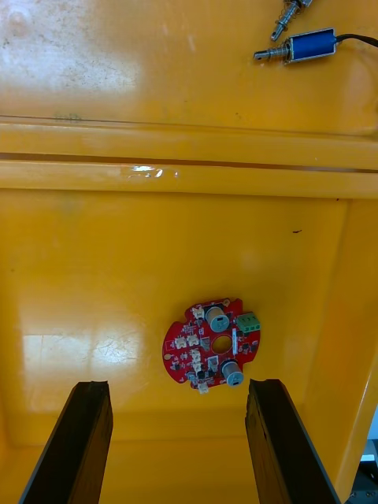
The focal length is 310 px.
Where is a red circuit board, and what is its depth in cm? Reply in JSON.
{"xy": [183, 350], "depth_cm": 26.4}
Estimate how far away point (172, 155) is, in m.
0.18
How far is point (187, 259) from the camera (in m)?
0.25
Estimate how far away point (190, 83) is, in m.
0.21
